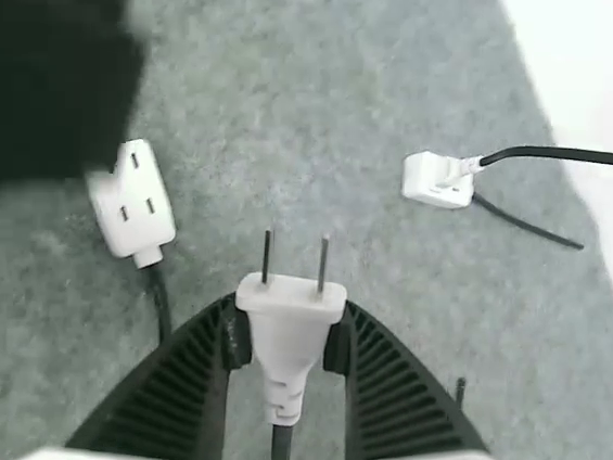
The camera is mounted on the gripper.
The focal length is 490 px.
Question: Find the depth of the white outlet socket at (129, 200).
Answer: About 225 mm.

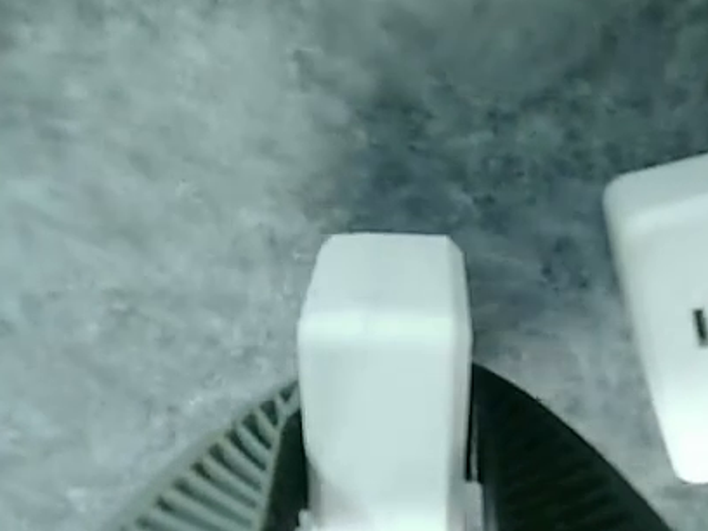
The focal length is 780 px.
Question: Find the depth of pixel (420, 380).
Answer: About 103 mm.

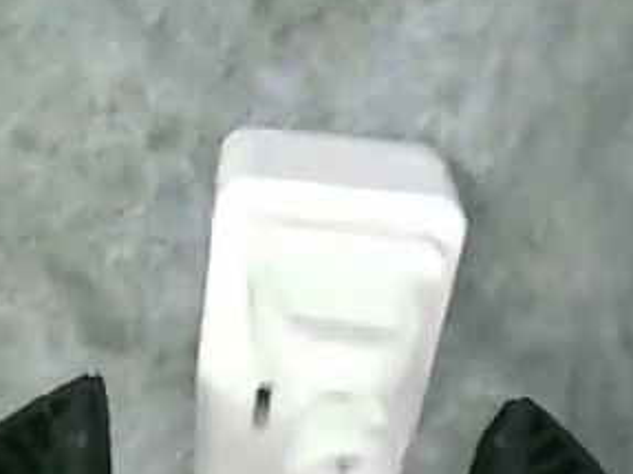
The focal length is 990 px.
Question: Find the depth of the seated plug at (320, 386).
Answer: About 120 mm.

